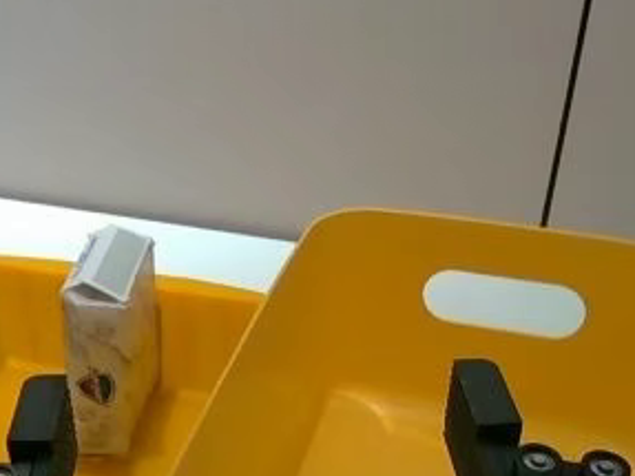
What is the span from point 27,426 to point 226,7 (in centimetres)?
46.9

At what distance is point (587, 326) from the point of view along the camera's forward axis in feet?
1.484

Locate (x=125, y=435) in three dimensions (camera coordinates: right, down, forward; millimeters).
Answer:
(-100, 102, 437)

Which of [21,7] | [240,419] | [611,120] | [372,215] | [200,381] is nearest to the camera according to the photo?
[240,419]

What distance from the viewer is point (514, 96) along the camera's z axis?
22.78 inches

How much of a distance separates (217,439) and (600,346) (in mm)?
224

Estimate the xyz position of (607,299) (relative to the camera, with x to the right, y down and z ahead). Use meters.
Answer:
(0.142, 0.031, 0.443)

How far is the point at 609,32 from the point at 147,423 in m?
0.356

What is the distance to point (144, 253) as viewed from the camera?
43.8 centimetres

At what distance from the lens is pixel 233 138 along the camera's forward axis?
636mm

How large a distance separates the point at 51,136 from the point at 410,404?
35.9 cm

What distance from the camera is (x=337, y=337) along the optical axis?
476 mm

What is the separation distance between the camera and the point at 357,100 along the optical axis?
23.81 inches

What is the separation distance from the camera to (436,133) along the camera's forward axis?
60.4 cm

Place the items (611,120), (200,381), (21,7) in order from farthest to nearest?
1. (21,7)
2. (611,120)
3. (200,381)

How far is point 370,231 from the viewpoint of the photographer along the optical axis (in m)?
0.452

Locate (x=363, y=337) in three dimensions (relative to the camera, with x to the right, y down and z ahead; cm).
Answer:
(2.5, 5.5, 48.0)

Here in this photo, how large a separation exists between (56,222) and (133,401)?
275 millimetres

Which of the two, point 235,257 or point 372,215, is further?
point 235,257

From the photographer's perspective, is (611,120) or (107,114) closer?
(611,120)

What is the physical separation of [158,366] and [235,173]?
209 millimetres

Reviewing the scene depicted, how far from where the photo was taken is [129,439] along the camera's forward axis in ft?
1.458

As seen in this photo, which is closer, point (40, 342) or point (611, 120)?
point (40, 342)
